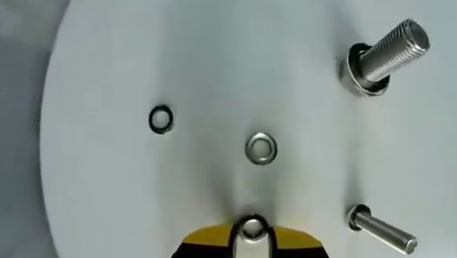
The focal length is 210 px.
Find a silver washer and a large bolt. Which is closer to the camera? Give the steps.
Silver washer: pixel (257, 159), depth ≈ 12.7 cm
Large bolt: pixel (368, 67), depth ≈ 10.6 cm
Depths: 10.6 < 12.7
Closer: large bolt
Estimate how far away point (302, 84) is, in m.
0.13
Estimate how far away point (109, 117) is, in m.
0.13
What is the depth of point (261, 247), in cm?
12.3
